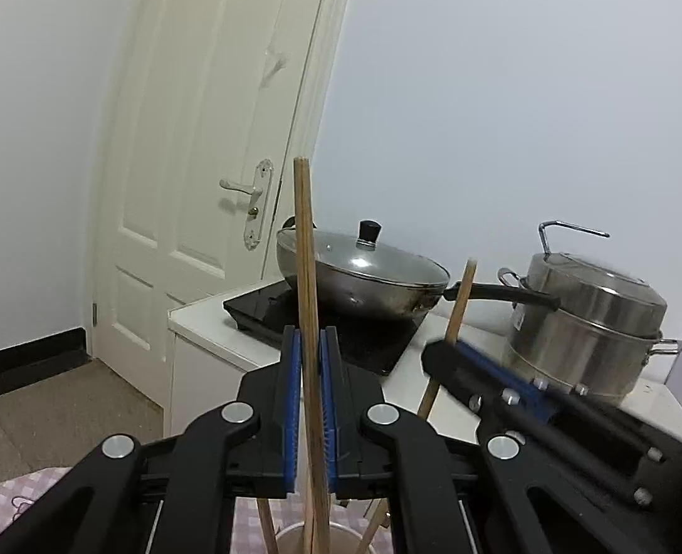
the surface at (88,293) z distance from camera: 1431 mm
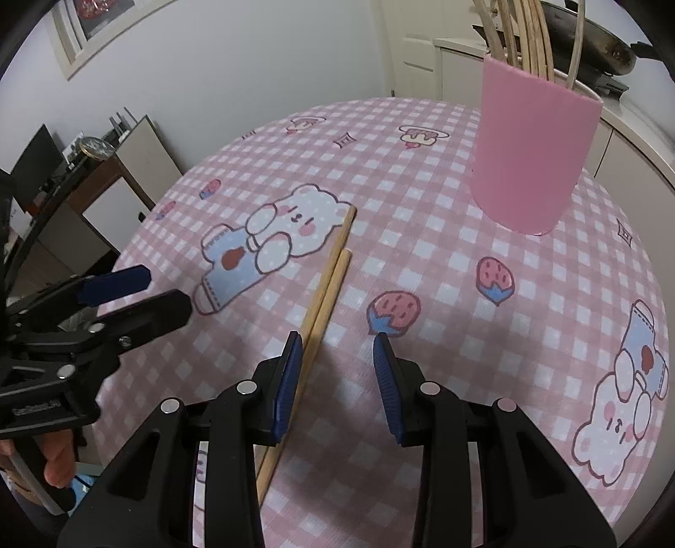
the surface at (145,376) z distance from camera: 143 mm
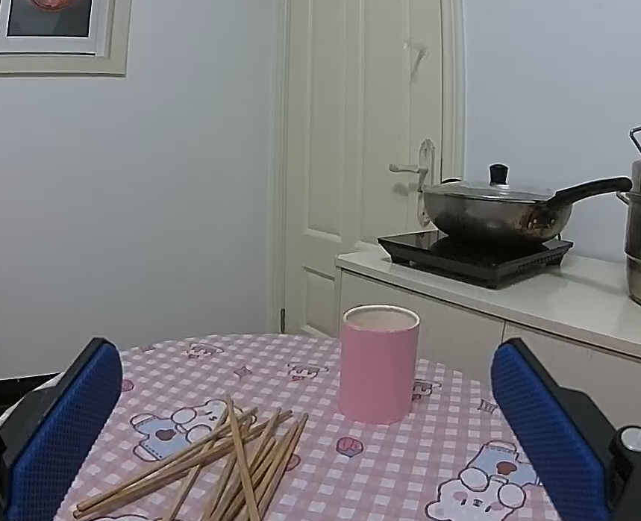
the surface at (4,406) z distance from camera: 1467 mm
